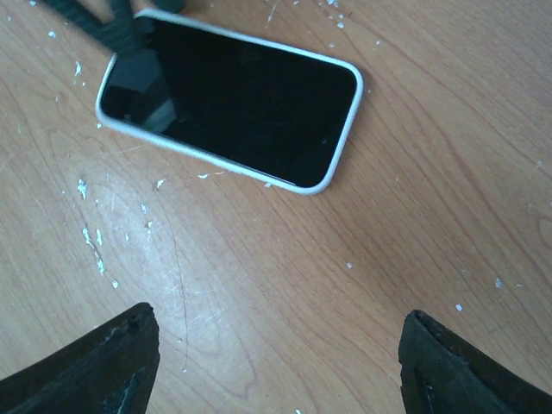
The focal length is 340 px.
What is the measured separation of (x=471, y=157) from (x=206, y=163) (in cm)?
14.7

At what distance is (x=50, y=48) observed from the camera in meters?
0.228

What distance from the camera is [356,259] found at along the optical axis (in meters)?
0.185

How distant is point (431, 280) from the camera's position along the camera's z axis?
17.7cm

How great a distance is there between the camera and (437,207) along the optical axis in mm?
179

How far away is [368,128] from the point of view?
0.188 m

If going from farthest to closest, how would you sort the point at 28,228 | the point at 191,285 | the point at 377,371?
the point at 28,228
the point at 191,285
the point at 377,371

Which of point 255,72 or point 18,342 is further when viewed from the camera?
point 18,342

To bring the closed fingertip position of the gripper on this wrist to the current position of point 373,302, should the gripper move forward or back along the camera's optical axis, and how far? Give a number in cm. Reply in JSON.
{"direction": "forward", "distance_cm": 8.6}

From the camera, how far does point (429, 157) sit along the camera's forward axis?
0.181m

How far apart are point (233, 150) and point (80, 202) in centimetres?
10.9

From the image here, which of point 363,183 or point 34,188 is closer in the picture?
point 363,183

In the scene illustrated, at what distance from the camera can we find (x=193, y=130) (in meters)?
0.198

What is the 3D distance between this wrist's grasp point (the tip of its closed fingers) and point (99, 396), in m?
0.047

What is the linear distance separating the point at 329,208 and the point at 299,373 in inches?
3.68

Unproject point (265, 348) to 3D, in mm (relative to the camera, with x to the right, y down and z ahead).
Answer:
(-6, 81, 191)

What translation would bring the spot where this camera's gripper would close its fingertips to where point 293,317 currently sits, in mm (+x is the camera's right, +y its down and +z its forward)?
(9, 30, 93)

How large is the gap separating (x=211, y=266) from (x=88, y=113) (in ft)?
0.428

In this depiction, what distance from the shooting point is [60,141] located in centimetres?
22.3

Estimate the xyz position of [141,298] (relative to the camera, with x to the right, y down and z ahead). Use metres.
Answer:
(-0.083, 0.057, 0.206)

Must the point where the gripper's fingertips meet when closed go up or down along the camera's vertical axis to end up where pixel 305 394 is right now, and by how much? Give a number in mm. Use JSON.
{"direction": "down", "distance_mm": 72}

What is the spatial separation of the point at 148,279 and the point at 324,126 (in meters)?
0.138

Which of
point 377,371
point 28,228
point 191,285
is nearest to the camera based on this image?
point 377,371

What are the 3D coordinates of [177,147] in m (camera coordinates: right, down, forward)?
(-0.059, -0.035, 0.201)

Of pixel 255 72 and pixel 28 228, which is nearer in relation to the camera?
pixel 255 72

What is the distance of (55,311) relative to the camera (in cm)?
21.6

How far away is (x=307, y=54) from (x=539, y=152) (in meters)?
0.132
